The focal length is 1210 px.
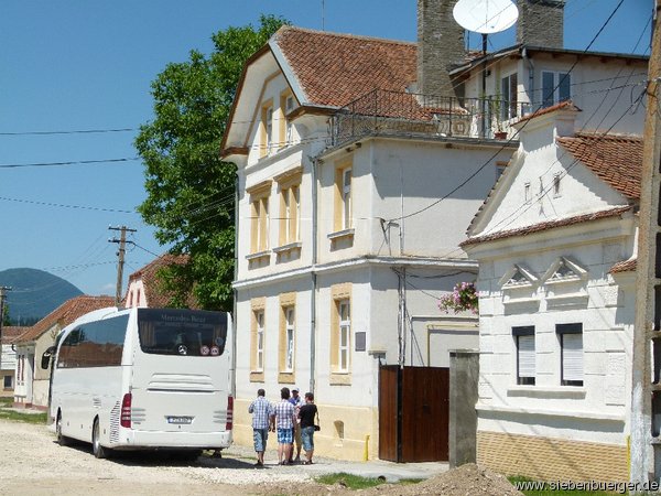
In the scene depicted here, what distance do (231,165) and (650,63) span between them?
27339mm

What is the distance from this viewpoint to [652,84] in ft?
54.5

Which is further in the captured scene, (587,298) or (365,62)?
(365,62)

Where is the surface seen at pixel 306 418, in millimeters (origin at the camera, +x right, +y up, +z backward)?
(-528, -3792, -27016)

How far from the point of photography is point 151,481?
21656 mm

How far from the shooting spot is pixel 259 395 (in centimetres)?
2719

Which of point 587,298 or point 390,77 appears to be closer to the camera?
point 587,298

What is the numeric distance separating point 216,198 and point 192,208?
3.12 feet

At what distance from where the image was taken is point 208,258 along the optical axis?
42.8 meters

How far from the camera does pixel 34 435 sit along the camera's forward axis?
123 ft

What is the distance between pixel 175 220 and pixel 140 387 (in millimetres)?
18458

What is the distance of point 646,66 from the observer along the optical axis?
30906 mm

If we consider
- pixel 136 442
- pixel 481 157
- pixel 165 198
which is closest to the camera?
pixel 136 442

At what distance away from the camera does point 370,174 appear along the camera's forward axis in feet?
94.5

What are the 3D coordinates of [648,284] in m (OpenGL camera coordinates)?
(4.34, -0.50, -16.56)

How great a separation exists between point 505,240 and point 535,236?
3.40 feet

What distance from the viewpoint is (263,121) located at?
36.7 metres

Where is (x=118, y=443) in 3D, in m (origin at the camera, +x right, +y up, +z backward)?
(-4.40, -4.06, -25.19)

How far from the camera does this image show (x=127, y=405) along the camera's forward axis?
82.2ft

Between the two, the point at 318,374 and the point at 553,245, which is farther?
the point at 318,374

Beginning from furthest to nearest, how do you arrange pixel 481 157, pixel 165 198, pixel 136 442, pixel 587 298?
pixel 165 198 > pixel 481 157 > pixel 136 442 > pixel 587 298

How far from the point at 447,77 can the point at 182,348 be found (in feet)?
38.0

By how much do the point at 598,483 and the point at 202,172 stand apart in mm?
26535
